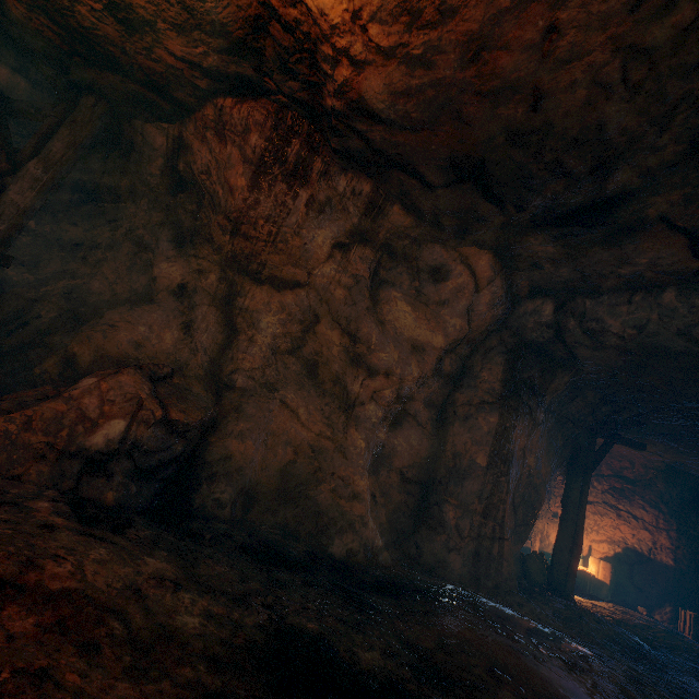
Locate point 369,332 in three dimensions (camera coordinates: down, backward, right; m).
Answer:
(-0.27, -5.50, 0.32)

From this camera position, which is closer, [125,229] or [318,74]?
[318,74]

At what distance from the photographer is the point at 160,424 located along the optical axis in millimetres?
3551

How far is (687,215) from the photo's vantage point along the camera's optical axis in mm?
4258

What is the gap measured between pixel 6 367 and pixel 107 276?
251 centimetres

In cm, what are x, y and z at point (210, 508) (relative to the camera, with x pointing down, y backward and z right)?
(179, -393, -157)

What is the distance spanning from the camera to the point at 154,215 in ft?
19.1

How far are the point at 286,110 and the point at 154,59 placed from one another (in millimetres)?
1518

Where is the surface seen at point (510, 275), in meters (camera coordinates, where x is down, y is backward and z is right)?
(-1.32, -6.25, 2.88)

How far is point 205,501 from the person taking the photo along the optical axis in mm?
3938

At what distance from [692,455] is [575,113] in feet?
35.3

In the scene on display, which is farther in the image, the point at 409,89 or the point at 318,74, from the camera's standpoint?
the point at 318,74

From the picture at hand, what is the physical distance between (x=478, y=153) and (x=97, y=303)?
20.2 feet

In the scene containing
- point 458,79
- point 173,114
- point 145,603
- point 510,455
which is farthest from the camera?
point 510,455

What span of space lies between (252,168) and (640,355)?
22.6ft

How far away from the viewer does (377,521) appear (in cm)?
607

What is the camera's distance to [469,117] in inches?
134

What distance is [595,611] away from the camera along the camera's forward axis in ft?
27.0

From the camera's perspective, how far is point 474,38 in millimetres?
2799

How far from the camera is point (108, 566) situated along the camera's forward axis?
6.91 ft

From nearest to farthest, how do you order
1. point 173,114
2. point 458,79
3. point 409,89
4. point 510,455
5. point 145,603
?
1. point 145,603
2. point 458,79
3. point 409,89
4. point 173,114
5. point 510,455

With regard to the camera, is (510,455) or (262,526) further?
(510,455)

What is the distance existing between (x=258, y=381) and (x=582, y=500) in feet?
28.8
